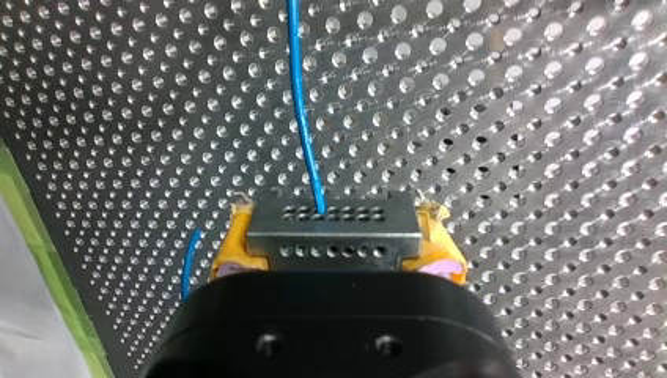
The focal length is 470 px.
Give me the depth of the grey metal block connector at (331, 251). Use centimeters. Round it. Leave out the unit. 12
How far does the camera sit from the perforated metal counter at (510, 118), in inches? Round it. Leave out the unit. 11
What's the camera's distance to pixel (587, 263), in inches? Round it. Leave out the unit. 12
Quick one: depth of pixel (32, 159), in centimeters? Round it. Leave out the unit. 43
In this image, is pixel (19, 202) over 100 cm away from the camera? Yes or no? No
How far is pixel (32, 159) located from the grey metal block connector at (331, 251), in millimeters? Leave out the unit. 417
